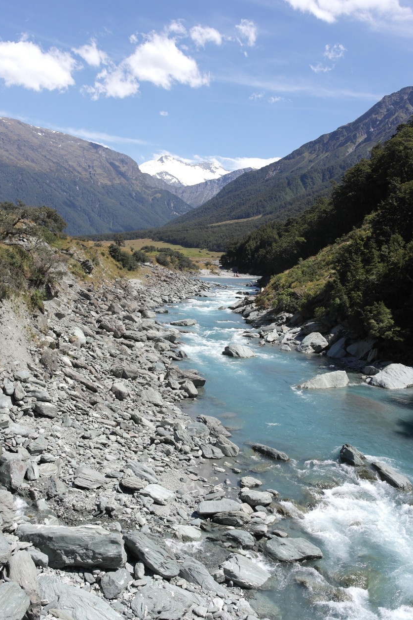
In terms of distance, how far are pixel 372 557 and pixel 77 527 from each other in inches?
331

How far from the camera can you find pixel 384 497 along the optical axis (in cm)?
1444

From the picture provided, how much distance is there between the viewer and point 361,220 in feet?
192

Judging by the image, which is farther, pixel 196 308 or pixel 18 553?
pixel 196 308

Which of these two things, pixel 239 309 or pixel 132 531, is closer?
pixel 132 531

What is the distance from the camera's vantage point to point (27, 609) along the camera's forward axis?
7573 mm

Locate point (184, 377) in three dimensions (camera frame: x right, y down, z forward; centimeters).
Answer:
(-142, 431, 2568)

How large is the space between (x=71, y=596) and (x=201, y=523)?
4.92 meters

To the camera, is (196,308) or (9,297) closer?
(9,297)

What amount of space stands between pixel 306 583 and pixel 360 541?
2.70 meters

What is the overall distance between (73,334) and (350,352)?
2140 centimetres

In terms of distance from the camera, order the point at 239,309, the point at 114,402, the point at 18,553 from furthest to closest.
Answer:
the point at 239,309, the point at 114,402, the point at 18,553

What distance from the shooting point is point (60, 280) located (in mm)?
35109

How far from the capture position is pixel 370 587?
10599 millimetres

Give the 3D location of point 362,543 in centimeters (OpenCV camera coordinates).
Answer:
(476, 711, 1222)

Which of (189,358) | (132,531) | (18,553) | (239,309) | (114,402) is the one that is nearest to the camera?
(18,553)

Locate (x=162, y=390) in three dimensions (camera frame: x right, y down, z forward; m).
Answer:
(-2.59, 4.72, 23.50)

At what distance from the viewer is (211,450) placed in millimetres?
17125

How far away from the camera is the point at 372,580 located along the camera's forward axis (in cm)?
1081

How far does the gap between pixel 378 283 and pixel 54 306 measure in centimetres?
2575

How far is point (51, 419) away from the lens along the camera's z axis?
15744 mm

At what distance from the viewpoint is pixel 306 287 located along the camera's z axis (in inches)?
1849

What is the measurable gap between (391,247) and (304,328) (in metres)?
10.7
